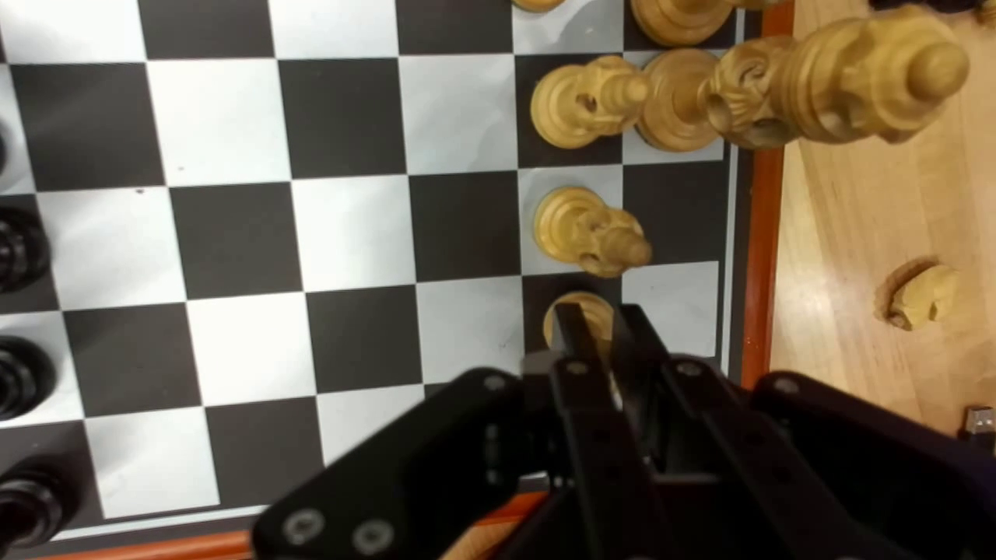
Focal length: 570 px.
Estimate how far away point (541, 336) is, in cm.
22.6
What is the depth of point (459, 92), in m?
0.201
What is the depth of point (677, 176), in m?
0.219
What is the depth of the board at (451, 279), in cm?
20.8
